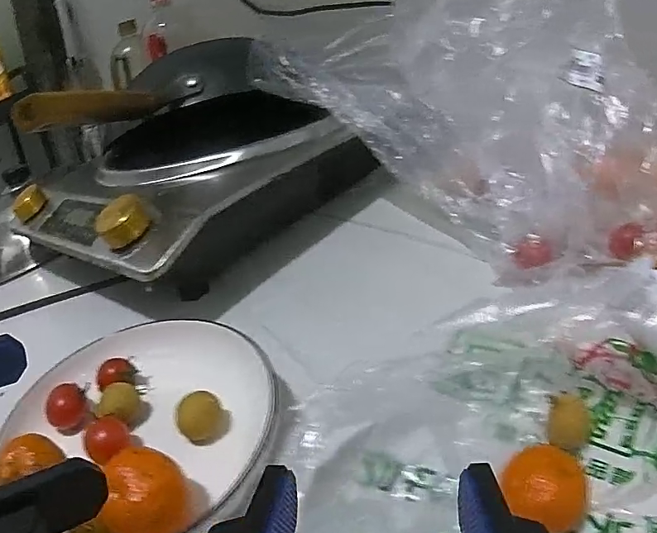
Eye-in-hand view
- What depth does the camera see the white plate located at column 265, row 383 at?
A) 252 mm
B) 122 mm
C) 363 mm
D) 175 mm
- A)
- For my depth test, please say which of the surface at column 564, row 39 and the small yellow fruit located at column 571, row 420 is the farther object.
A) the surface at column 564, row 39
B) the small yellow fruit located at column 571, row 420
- A)
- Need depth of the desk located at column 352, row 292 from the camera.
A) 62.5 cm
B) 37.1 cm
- B)
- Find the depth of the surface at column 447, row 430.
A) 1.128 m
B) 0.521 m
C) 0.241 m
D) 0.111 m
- C)
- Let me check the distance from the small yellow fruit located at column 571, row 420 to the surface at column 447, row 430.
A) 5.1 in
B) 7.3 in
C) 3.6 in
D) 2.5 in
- D)
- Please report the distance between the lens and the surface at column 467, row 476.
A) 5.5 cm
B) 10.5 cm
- B)
